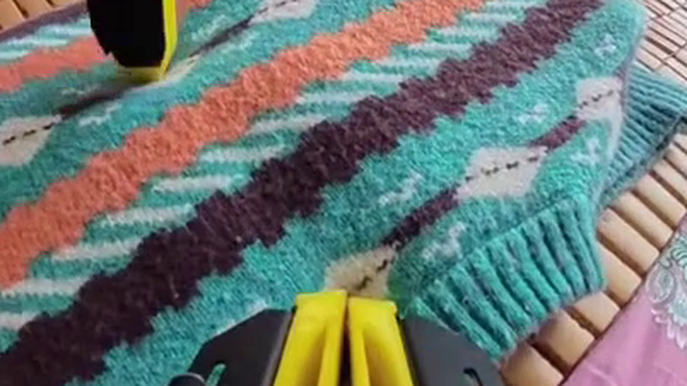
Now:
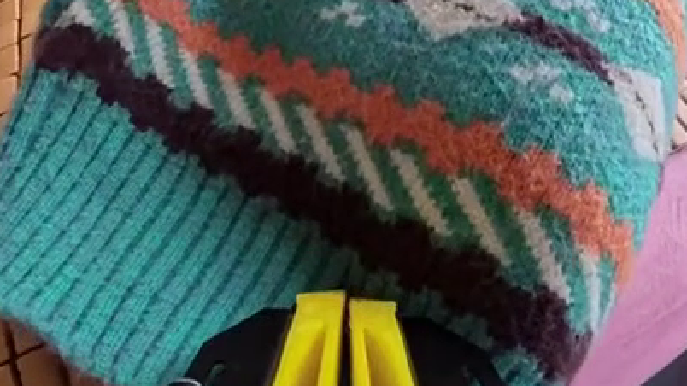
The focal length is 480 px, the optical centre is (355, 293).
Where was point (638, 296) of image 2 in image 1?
out of view
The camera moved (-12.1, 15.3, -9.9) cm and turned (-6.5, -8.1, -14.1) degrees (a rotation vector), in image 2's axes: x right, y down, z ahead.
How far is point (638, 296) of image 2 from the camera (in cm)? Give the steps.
Match in image 1: out of view, so can't triangulate
Depth ≈ 27.3 cm
